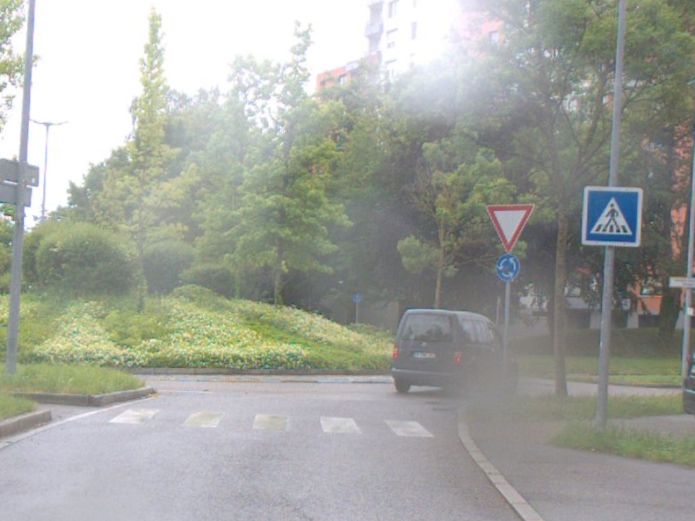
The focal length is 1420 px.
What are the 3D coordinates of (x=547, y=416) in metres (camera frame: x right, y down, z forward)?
(3.29, 2.47, 23.99)

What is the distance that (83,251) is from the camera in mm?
40338

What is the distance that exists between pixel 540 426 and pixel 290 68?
23236 mm

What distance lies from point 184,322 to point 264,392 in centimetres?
881

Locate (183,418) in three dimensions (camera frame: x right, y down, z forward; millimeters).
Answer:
(-2465, 2266, 21200)

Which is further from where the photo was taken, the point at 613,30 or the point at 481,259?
the point at 613,30

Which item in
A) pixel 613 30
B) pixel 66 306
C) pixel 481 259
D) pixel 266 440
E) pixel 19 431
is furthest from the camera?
pixel 66 306

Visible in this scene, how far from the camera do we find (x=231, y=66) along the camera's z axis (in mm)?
48940

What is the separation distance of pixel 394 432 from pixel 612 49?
847 cm

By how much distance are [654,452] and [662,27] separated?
9.38m

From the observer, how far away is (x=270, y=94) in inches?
1930

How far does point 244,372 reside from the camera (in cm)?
3528

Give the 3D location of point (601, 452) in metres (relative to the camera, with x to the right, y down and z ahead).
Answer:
(3.27, 2.37, 18.82)

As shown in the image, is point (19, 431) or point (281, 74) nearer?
point (19, 431)

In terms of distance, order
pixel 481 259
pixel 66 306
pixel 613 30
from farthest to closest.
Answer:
pixel 66 306 > pixel 613 30 > pixel 481 259

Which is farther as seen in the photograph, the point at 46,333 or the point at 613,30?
the point at 46,333

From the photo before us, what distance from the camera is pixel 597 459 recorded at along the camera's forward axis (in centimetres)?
1751

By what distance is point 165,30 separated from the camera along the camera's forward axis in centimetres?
4033

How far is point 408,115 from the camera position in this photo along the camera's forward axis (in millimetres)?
26660

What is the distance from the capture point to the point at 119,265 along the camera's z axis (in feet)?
134

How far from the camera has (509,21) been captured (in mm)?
28633

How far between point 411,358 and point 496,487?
16742 mm

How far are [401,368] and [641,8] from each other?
9.43 metres
